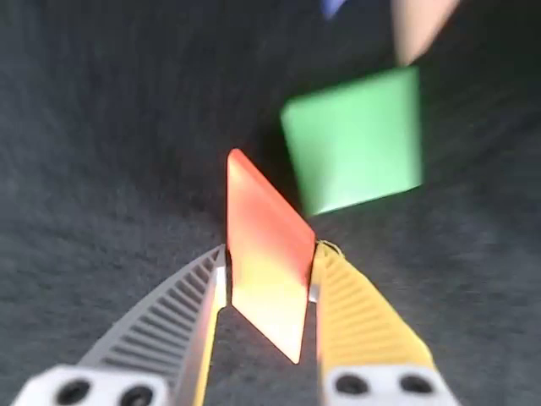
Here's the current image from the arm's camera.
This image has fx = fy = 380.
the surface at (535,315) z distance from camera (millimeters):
171
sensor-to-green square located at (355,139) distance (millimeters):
122
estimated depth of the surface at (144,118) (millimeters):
114
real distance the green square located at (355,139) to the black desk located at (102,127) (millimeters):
77
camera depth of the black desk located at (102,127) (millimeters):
114
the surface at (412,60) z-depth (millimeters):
119
